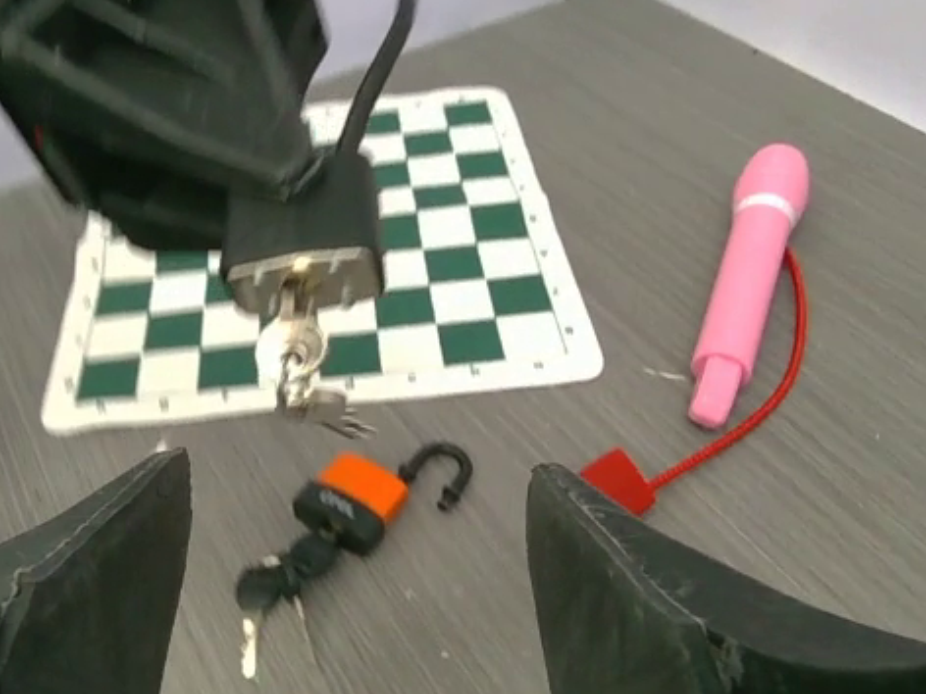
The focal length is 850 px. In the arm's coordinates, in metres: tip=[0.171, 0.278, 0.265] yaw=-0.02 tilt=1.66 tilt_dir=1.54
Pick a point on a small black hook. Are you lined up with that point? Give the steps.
Small black hook: pixel (438, 449)
Spot straight below the gripper: below the image
Error right in the image ≈ 0.025 m
Error up in the image ≈ 0.205 m
Image right, in the arm's axes = (cos(yaw), sin(yaw)) = (cos(-0.02), sin(-0.02)) = (1.000, -0.020)
Image up, in the arm's axes = (-sin(yaw), cos(yaw)) = (0.020, 1.000)
Move = error right * image right + error up * image up = 0.025 * (1.000, -0.020) + 0.205 * (0.020, 1.000) = (0.029, 0.204) m
Goal = tip + move = (0.171, 0.278) + (0.029, 0.204) = (0.200, 0.482) m
Distance to move = sqrt(0.029^2 + 0.204^2) = 0.206 m
Lined up (within 0.02 m)? 0.206 >= 0.02, so no
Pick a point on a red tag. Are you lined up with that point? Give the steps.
Red tag: pixel (622, 473)
Spot straight below the gripper: below the image
Error right in the image ≈ 0.115 m
Error up in the image ≈ 0.169 m
Image right, in the arm's axes = (cos(yaw), sin(yaw)) = (cos(-0.02), sin(-0.02)) = (1.000, -0.020)
Image up, in the arm's axes = (-sin(yaw), cos(yaw)) = (0.020, 1.000)
Move = error right * image right + error up * image up = 0.115 * (1.000, -0.020) + 0.169 * (0.020, 1.000) = (0.118, 0.167) m
Goal = tip + move = (0.171, 0.278) + (0.118, 0.167) = (0.289, 0.445) m
Distance to move = sqrt(0.118^2 + 0.167^2) = 0.204 m
Lined up (within 0.02 m)? 0.204 >= 0.02, so no
